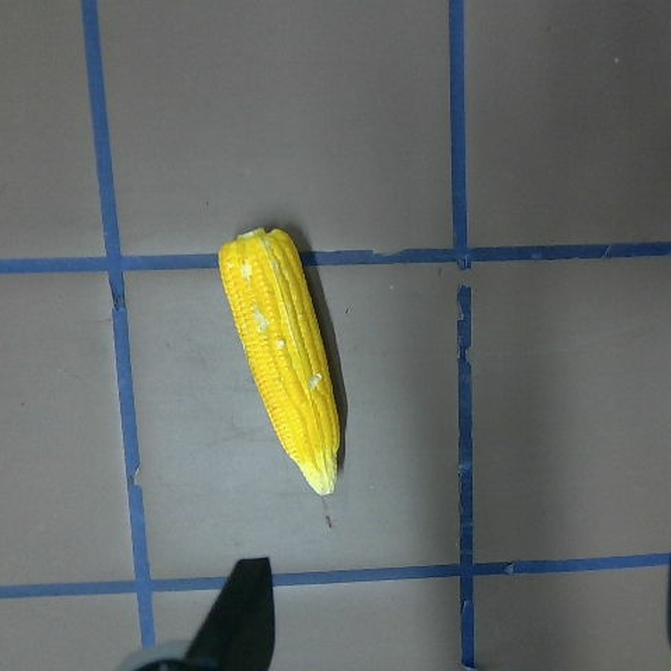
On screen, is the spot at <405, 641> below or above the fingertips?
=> Below.
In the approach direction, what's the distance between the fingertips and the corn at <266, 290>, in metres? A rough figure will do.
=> 0.25 metres.
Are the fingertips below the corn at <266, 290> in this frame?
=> Yes.
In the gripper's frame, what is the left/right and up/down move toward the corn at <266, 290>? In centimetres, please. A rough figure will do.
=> 10 centimetres to the left / 6 centimetres up.
